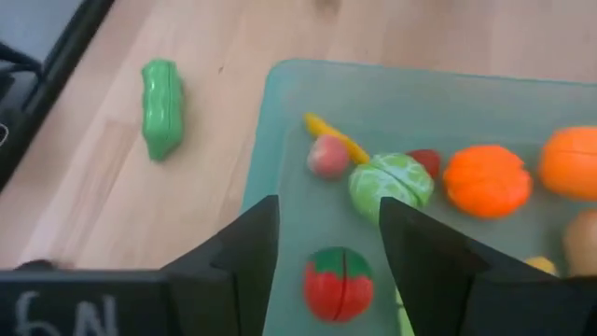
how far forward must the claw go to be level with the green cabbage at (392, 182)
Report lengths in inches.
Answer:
3.3 inches
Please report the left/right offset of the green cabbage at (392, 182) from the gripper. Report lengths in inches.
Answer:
right: 2.0 inches
